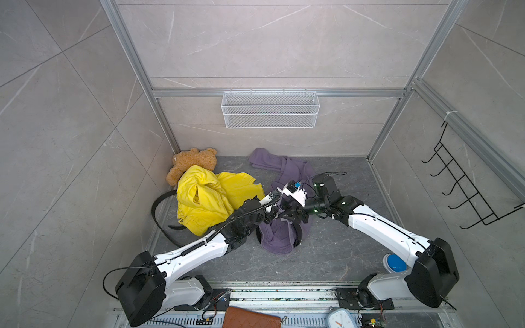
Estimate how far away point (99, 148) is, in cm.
66.8
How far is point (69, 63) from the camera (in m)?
0.57
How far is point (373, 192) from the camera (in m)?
1.08
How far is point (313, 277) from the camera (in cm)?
80.4
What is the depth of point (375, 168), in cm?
124.7
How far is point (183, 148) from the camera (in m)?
1.20
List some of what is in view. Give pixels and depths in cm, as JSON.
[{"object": "white wire mesh basket", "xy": [244, 114], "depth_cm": 95.1}, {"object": "brown teddy bear", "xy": [207, 158], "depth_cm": 108.8}]
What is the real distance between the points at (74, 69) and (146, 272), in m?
0.61
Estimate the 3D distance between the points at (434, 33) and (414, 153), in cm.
47.5
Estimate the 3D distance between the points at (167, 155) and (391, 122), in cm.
122.0
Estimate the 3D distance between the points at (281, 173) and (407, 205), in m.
0.65
